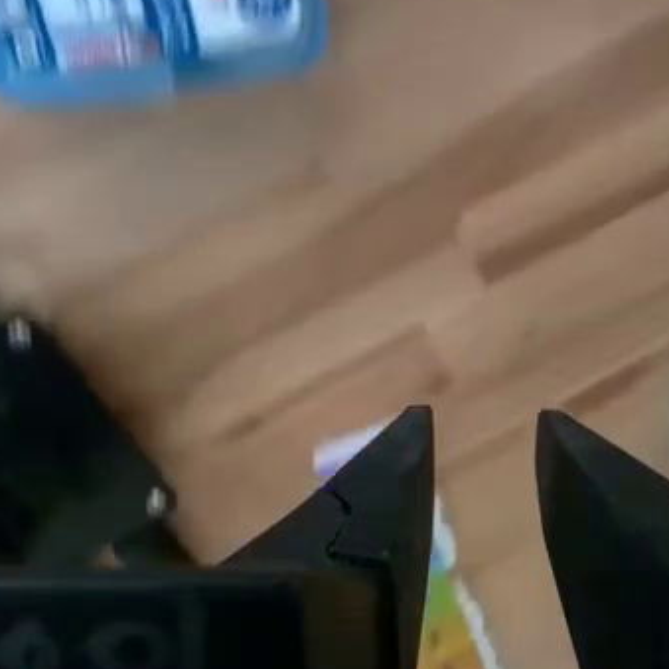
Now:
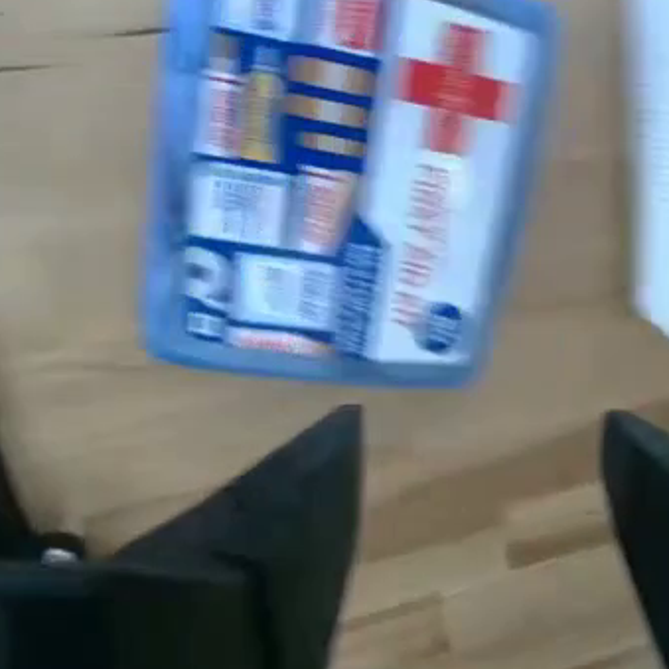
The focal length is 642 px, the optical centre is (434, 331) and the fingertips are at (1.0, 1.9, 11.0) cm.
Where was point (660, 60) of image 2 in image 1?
out of view
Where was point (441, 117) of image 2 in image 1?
out of view
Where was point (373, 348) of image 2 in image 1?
[204, 36]
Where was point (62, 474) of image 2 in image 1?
out of view
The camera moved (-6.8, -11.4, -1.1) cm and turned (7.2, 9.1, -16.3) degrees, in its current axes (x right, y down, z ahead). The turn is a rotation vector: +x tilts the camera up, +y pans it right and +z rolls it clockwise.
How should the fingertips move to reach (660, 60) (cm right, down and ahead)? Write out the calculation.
Match in image 1: out of view, so can't triangulate
Depth ≈ 25.9 cm
Right of the camera ≈ 9.2 cm
Down from the camera ≈ -11.1 cm
From the fingertips = (right, down, depth) - fingertips = (9.2, -11.1, 25.9) - (1.0, 1.9, 11.0) = (8.2, -13.0, 14.9) cm
Between the fingers? no
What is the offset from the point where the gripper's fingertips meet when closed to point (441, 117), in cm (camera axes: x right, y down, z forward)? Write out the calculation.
Match in image 1: out of view, so can't triangulate
Depth ≈ 22.6 cm
Right of the camera = (x - centre x) × depth / focal length = (441 - 434) × 22.6 / 642 = 0.2 cm
Down from the camera = (y - centre y) × depth / focal length = (117 - 331) × 22.6 / 642 = -7.5 cm
From the fingertips = (right, down, depth) - fingertips = (0.2, -7.5, 22.6) - (1.0, 1.9, 11.0) = (-0.8, -9.4, 11.6) cm
Between the fingers? no
